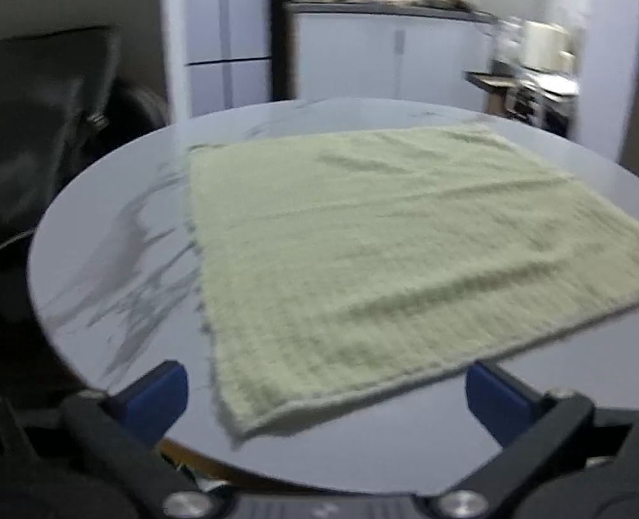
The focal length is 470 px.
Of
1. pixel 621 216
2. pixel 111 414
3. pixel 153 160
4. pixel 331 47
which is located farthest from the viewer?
pixel 331 47

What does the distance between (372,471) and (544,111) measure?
1.442 m

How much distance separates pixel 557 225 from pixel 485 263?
92 mm

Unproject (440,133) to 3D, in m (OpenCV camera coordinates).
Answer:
(0.130, -0.136, 0.486)

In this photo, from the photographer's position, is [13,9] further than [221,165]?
Yes

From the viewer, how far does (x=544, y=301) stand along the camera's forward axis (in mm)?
240

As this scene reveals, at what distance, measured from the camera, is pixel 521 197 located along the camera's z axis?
353 millimetres

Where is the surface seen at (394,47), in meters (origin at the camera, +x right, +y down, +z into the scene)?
(0.348, -0.992, 2.021)

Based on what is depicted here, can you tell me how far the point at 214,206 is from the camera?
0.336m

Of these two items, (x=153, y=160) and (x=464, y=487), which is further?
(x=153, y=160)

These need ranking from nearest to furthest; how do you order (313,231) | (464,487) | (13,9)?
(464,487), (313,231), (13,9)

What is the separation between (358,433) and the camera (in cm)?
17.2

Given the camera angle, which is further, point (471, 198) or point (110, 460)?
point (471, 198)

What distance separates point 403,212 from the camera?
0.327 metres

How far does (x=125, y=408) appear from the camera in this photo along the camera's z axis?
103 mm

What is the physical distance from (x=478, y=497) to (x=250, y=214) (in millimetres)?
282

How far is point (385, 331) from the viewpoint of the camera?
220 mm

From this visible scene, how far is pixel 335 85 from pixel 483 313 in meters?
2.054

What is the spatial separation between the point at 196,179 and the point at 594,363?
1.050ft

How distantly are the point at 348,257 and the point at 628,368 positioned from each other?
169 millimetres

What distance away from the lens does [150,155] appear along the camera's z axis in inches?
17.31

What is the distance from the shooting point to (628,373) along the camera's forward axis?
0.190 m

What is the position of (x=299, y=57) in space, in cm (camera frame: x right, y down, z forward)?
(-9.5, -92.0, 200.4)
